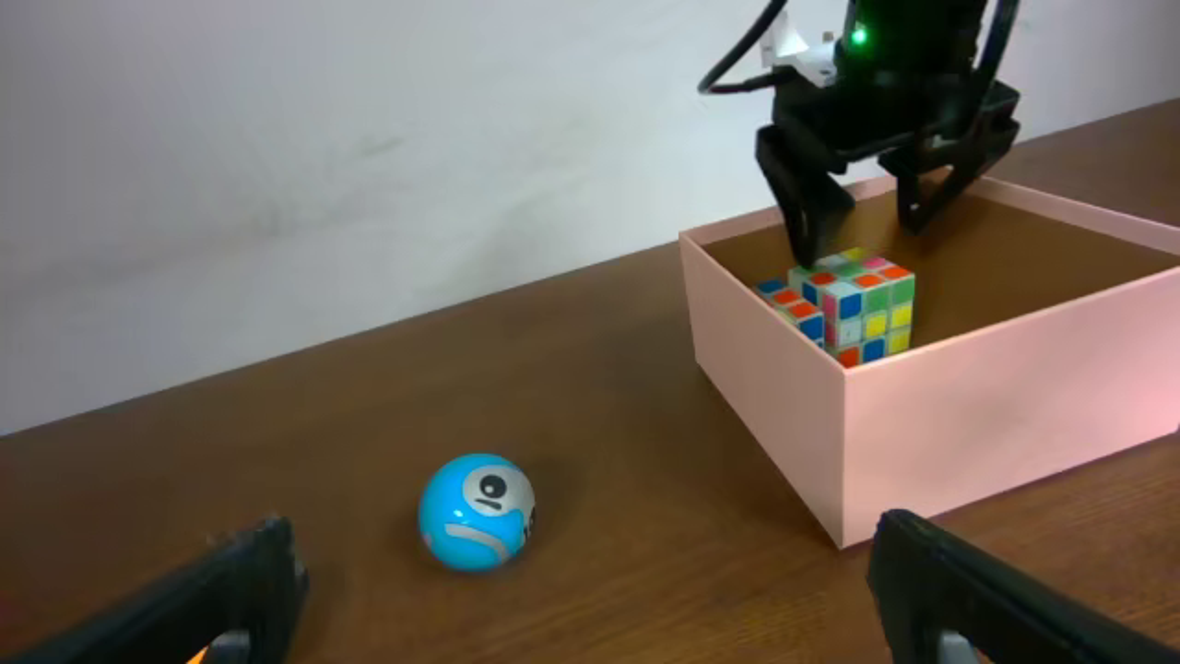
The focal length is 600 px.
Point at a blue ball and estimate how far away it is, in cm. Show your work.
Position in the image: (476, 497)
Edge pixels: (476, 454), (476, 570)
Span in pixels = 570 − 454 = 116 px
Physical span ≈ 5.6 cm
Depth = focal length × physical span ÷ span in pixels = 600 × 5.6 ÷ 116 = 29.0 cm
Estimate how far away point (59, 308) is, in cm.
53.7
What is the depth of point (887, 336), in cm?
38.7
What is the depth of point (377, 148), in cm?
53.8
